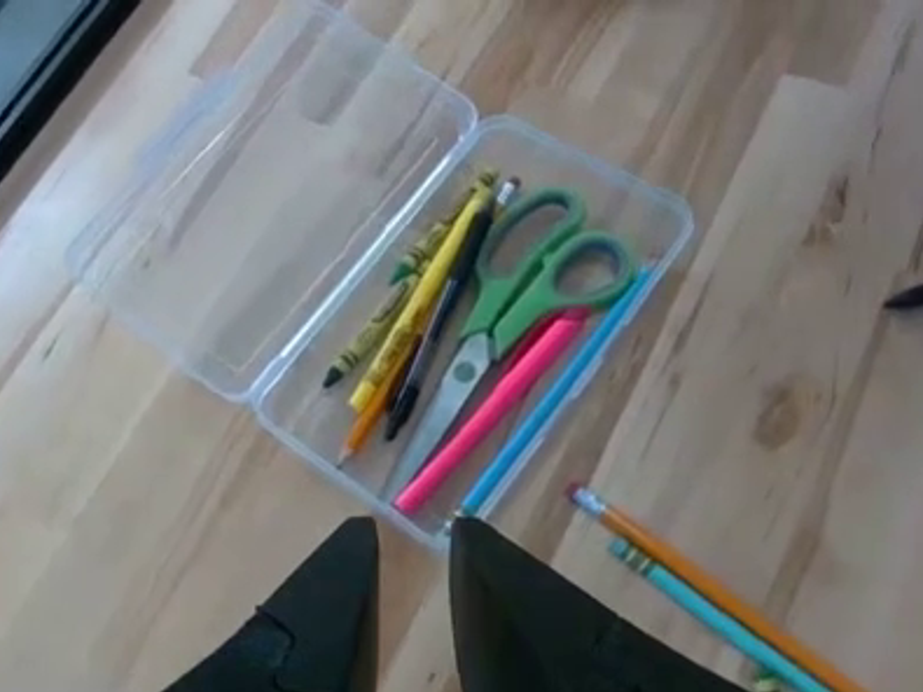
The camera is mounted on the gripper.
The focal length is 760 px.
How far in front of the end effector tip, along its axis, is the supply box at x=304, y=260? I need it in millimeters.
Close to 340 millimetres.
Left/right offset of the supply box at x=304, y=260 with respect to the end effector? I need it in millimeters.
Probably 39 millimetres left.
